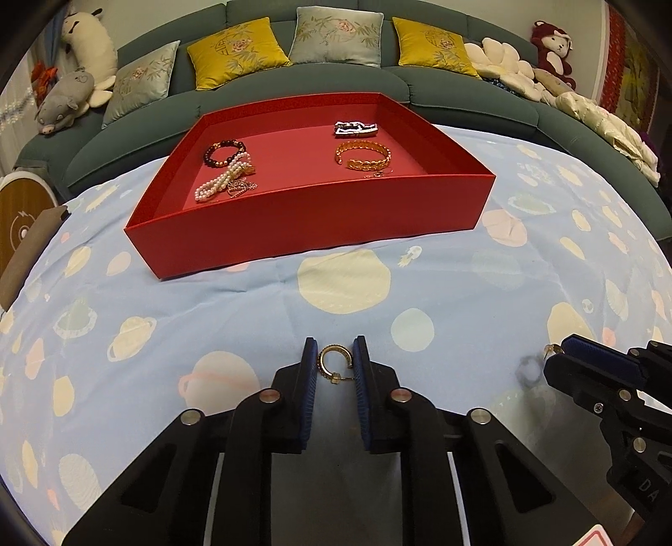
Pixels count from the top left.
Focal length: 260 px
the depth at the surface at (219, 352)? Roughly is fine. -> It's about 124 millimetres away.
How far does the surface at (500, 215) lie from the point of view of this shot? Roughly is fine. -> Roughly 194 millimetres from the viewpoint.
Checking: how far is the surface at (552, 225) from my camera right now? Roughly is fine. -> About 190 millimetres from the camera.
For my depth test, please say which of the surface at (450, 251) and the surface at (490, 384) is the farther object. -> The surface at (450, 251) is the more distant one.
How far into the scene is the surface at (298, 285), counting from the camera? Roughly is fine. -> Maybe 148 millimetres.
